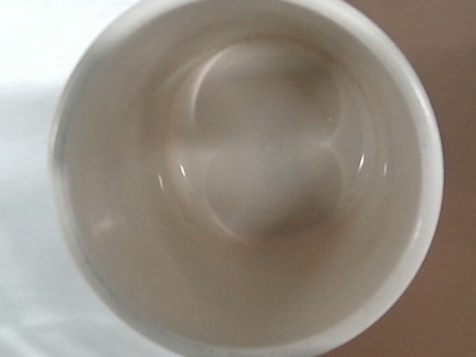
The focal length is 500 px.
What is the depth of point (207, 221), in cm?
18.9
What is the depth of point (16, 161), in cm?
32.8
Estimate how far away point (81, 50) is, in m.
0.31
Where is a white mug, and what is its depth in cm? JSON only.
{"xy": [248, 166], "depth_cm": 19.1}
